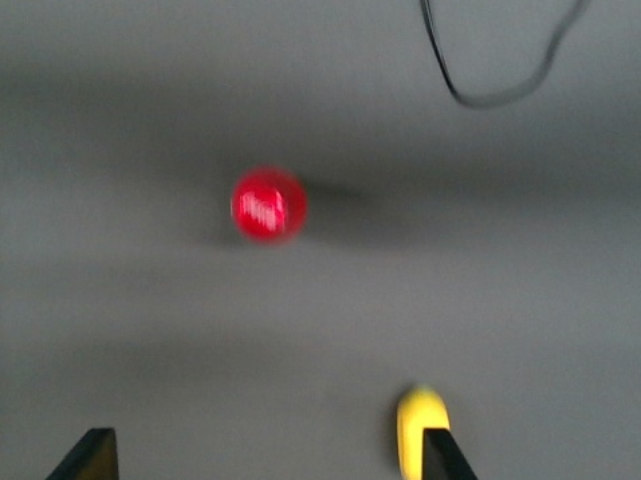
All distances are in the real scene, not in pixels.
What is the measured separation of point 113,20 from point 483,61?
31.8cm

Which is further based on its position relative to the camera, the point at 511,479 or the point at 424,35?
the point at 511,479

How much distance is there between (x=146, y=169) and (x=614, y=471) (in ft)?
1.709

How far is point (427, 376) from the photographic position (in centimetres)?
47.7

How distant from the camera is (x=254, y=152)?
451 millimetres

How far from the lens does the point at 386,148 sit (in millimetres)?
458

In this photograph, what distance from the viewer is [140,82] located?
0.441 meters

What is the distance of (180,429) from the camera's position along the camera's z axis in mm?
467

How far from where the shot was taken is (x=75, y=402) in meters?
0.458

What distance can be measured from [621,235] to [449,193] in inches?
6.40

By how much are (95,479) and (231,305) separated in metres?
0.338

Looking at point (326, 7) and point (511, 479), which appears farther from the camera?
point (511, 479)

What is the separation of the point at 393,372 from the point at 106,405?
0.266 m

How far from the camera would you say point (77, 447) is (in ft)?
0.408

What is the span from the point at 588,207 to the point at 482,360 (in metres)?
0.167

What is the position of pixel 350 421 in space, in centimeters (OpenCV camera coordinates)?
(2.8, 17.0, 47.6)

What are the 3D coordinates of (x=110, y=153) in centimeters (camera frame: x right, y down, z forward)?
(-18.3, -7.5, 44.4)

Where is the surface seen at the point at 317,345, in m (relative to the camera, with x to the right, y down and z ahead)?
(-0.003, 0.096, 0.468)

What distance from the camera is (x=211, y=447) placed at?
1.541 feet

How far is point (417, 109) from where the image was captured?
1.499 ft
